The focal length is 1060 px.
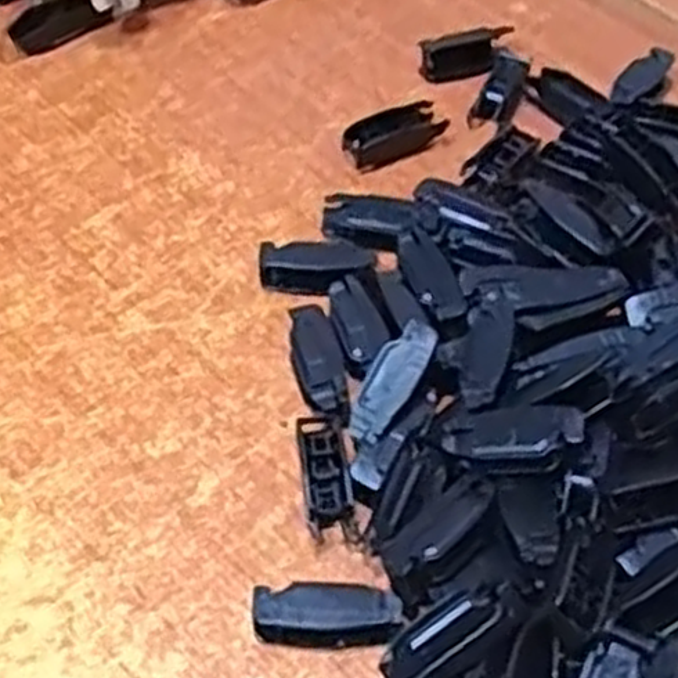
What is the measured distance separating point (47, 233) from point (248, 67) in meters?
0.140

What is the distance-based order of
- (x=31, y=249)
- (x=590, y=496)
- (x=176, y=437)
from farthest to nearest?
1. (x=31, y=249)
2. (x=176, y=437)
3. (x=590, y=496)

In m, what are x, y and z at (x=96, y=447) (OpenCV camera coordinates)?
(-0.091, 0.041, 0.396)

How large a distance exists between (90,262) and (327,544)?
0.541 ft

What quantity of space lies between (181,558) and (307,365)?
0.088m

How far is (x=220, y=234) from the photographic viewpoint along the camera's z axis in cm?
46.4

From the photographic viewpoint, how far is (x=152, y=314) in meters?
0.435

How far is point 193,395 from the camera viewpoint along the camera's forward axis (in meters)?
0.412

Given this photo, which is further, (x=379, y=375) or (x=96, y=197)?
(x=96, y=197)

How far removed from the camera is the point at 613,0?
0.574 meters

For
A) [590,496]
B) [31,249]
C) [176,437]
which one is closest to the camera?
[590,496]

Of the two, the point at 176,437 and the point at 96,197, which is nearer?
the point at 176,437

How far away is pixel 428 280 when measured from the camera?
432mm

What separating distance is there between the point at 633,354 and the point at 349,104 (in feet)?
0.676

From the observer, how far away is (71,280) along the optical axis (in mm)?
445

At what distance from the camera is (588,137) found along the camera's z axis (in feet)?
1.596

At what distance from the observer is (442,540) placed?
350mm

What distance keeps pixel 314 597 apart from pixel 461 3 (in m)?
0.348

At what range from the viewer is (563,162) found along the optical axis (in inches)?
18.87

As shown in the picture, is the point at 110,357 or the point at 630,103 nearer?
the point at 110,357

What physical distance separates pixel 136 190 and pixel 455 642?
252 mm

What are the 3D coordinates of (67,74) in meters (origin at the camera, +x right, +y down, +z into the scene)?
(-0.134, -0.130, 0.522)

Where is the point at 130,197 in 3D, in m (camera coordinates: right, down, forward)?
(-0.093, -0.063, 0.473)
